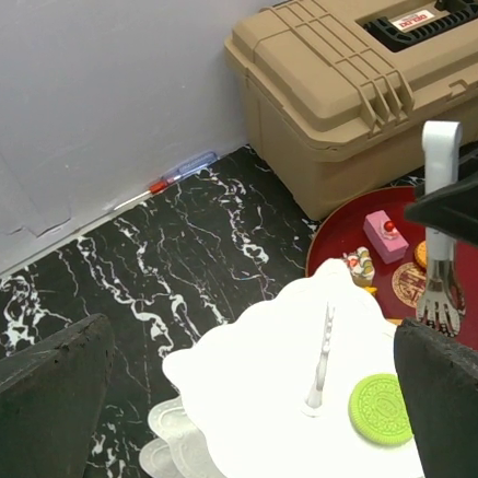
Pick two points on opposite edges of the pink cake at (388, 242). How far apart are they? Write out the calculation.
Physical size ≈ 7.2 cm
Edges: (370, 215), (400, 259)
Size in pixels = √((400 - 370)² + (259 - 215)²) = 53 px
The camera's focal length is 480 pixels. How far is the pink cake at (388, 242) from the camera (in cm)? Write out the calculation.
Distance = focal length × physical size / size in pixels = 480 × 7.2 / 53 = 65.2 cm
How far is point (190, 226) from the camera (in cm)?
69.4
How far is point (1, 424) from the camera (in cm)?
8.5
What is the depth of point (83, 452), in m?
0.126
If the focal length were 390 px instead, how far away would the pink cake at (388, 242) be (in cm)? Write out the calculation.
Distance = focal length × physical size / size in pixels = 390 × 7.2 / 53 = 53.0 cm
